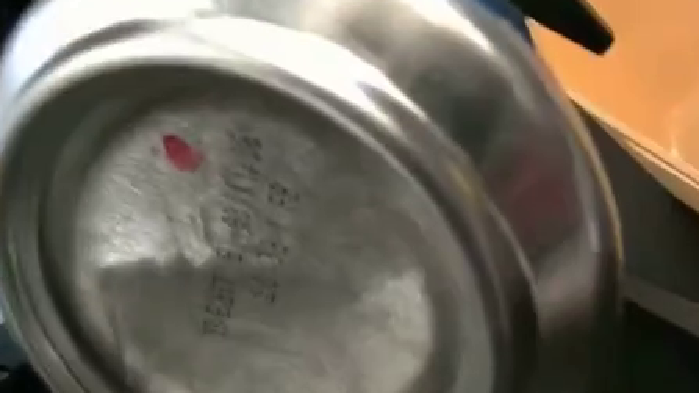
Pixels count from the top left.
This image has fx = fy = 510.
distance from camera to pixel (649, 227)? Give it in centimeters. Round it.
It's 29 cm away.
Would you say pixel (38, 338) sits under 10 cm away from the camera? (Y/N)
Y.
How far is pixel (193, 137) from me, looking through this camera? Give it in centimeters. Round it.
Its depth is about 6 cm.
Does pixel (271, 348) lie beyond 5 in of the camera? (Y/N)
N.
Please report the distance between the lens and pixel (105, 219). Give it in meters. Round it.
Depth: 0.06 m.
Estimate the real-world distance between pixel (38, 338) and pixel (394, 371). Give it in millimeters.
Somewhere around 46 mm.
